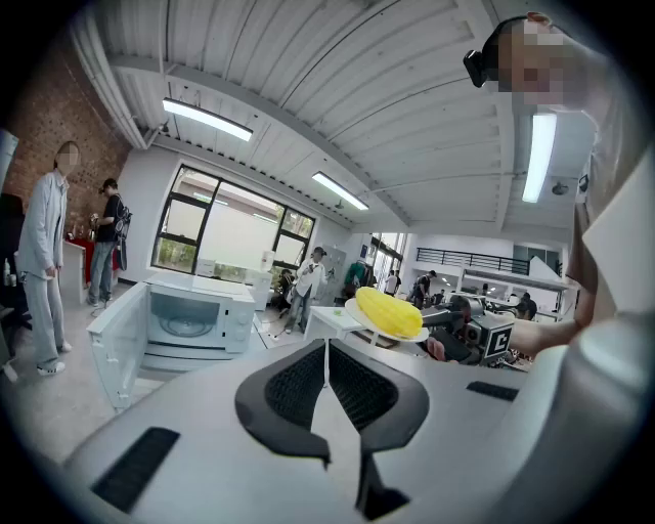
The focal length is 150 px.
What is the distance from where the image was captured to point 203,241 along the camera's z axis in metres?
2.836

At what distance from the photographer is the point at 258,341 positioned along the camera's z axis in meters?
0.748

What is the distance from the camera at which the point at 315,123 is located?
4.904 ft

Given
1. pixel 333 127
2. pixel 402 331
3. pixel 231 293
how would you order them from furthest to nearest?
1. pixel 333 127
2. pixel 231 293
3. pixel 402 331

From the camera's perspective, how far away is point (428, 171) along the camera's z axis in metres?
1.755

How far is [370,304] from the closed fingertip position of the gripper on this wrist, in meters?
0.126

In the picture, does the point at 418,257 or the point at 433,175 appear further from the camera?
the point at 418,257

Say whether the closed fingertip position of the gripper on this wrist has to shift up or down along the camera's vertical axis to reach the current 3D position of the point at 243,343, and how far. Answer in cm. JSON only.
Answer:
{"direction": "down", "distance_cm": 28.9}

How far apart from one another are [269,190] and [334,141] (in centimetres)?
211.2

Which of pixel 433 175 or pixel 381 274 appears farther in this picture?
pixel 381 274

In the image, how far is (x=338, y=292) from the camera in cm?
474.0

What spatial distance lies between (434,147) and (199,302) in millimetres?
2584

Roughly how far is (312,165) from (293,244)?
2253mm

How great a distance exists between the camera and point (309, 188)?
333.3 cm

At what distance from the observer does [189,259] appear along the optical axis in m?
2.667

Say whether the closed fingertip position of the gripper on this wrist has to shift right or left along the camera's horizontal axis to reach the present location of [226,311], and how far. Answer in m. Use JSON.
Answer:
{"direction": "left", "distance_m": 0.428}

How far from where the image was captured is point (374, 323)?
0.675 ft

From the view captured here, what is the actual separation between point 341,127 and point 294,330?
321.8 cm

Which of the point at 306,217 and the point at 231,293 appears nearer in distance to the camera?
the point at 231,293

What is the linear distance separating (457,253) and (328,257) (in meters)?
4.893

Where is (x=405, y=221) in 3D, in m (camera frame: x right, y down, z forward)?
(1.817, -0.991, 3.265)

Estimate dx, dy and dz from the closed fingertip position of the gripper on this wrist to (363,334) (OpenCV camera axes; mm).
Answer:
(801, 1472, 3054)

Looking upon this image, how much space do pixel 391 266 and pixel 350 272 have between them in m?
1.787

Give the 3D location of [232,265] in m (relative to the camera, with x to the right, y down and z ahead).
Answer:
(-2.223, 0.025, 3.336)

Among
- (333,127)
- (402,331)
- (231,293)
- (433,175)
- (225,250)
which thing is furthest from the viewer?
(225,250)

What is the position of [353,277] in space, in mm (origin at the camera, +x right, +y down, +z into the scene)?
(882, 441, 5025)

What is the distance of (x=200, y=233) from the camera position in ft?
9.009
